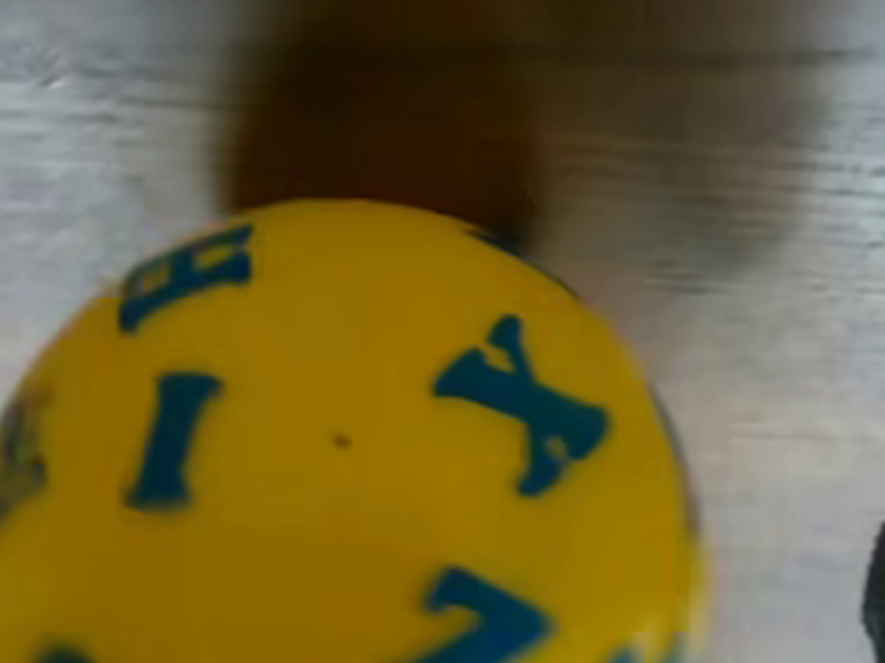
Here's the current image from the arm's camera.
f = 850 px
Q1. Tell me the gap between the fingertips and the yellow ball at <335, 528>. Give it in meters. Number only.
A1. 0.040

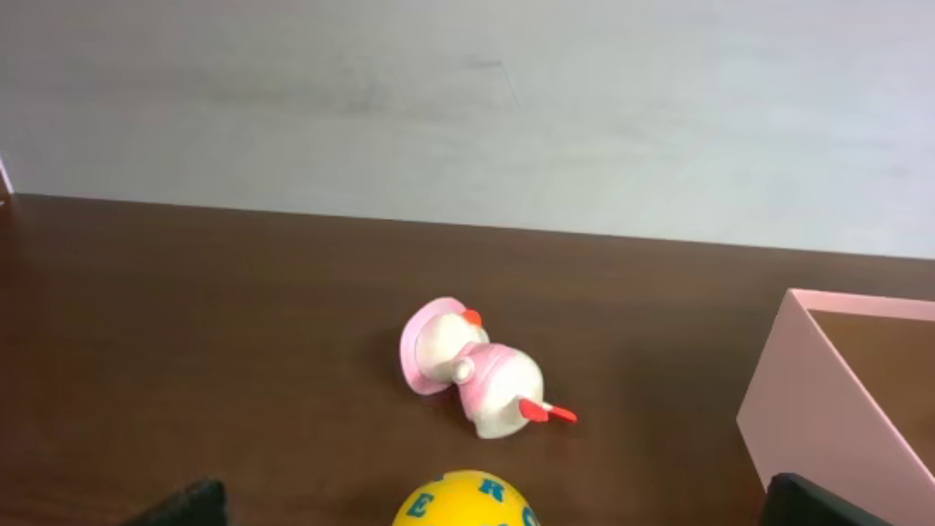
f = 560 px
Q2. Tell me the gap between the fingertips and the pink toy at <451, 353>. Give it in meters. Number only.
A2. 0.256

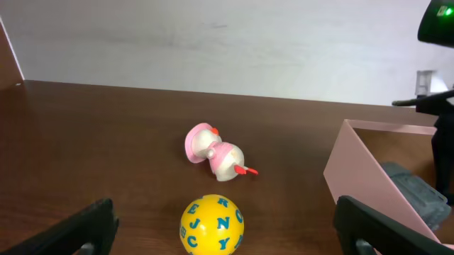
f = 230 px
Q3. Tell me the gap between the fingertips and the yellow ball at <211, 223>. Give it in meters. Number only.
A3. 0.141

